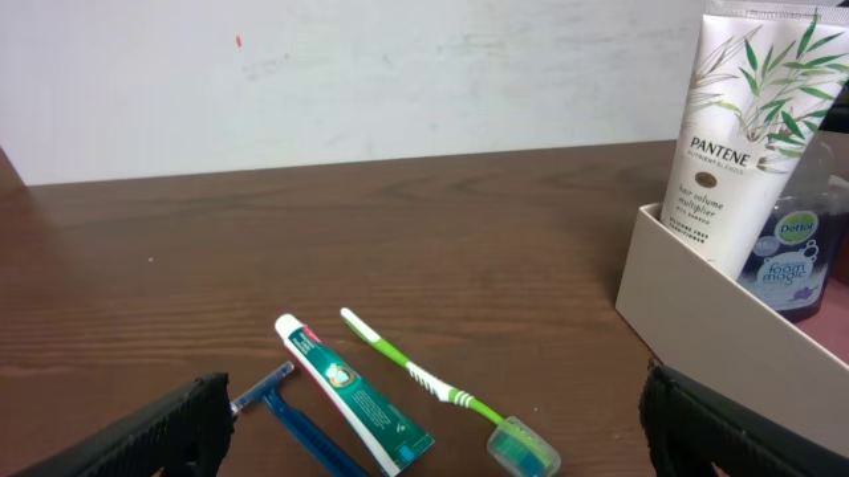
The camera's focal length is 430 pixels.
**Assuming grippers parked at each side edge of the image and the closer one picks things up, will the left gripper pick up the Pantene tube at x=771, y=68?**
no

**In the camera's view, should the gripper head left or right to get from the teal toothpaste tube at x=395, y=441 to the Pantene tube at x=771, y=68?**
right

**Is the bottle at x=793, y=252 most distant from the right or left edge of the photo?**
left

